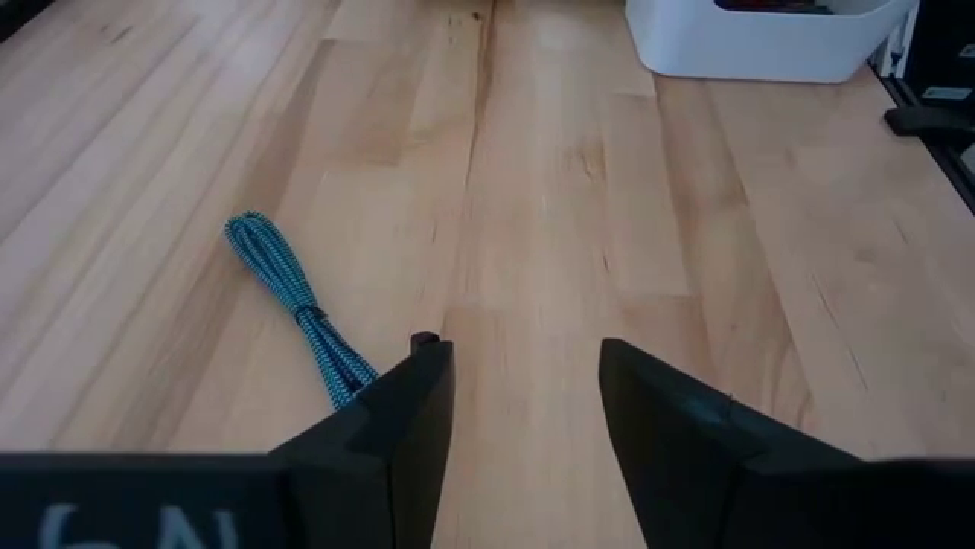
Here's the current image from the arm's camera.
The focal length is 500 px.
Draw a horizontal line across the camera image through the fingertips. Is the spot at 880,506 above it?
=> No.
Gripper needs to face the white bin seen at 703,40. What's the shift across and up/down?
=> 15.1 centimeters to the right and 9.9 centimeters up.
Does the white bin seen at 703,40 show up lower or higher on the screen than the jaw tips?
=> Higher.
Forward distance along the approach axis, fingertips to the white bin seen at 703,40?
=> Around 31.7 centimeters.
